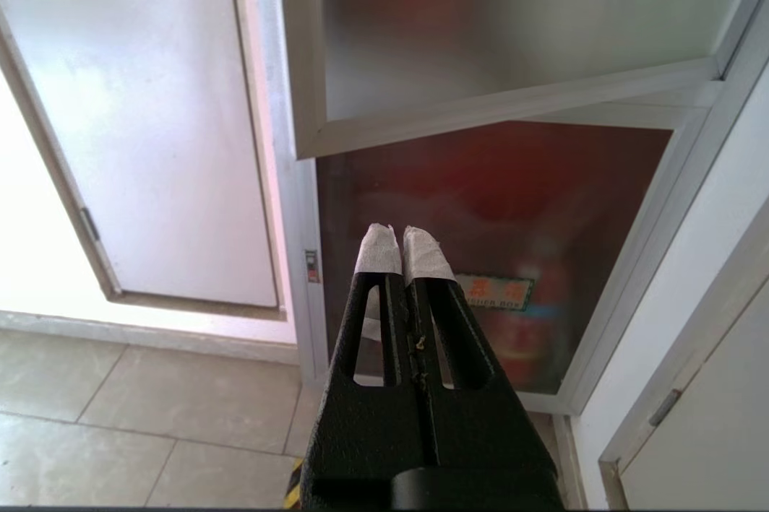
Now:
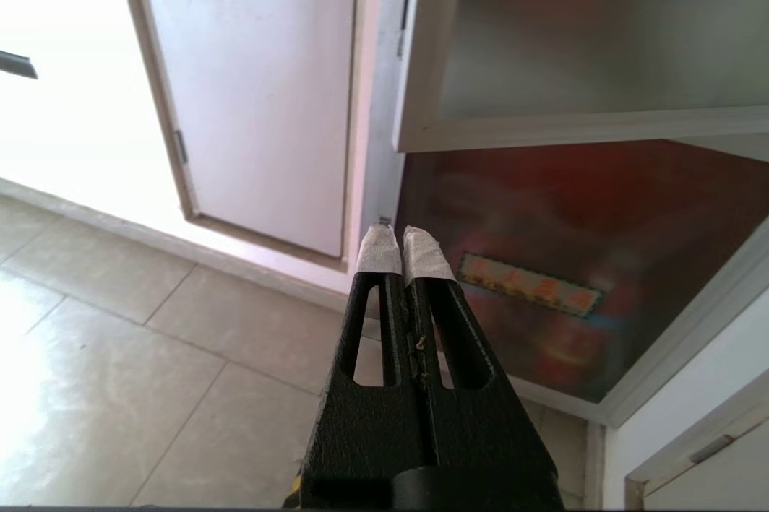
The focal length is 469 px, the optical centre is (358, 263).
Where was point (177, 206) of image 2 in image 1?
[97, 287]
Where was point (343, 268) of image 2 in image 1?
[283, 317]
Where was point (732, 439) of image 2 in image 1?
[679, 392]
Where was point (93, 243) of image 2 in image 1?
[7, 347]
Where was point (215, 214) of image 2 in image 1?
[138, 289]
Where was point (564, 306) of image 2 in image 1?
[500, 303]
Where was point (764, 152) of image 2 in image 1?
[633, 120]
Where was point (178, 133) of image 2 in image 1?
[85, 210]
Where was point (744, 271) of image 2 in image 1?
[647, 232]
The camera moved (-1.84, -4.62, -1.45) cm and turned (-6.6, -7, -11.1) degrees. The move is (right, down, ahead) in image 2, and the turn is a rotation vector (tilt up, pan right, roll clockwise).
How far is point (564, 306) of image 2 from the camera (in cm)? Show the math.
In image 1: (500, 303)
Lens distortion: small
Corrected for the turn = (500, 303) rotated by (6.6, 7, 11.1) degrees = (558, 283)
Parallax in y = 283 - 306 = -23 px
Pixels from centre = 283 - 263 = 20 px
Depth = (focal length × move down - pixels from centre × move ahead) / parallax = (469 × (-4.62) - 20 × (-1.45)) / (-23) = (-2166.78 - (-29)) / (-23) = -2137.78 / (-23) = 92.9 cm
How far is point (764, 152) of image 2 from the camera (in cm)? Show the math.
In image 1: (633, 120)
Lens distortion: small
Corrected for the turn = (633, 120) rotated by (6.6, 7, 11.1) degrees = (761, 113)
Parallax in y = 113 - 152 = -39 px
Pixels from centre = 113 - 263 = -150 px
Depth = (focal length × move down - pixels from centre × move ahead) / parallax = (469 × (-4.62) - (-150) × (-1.45)) / (-39) = (-2166.78 - 217.5) / (-39) = -2384.28 / (-39) = 61.1 cm
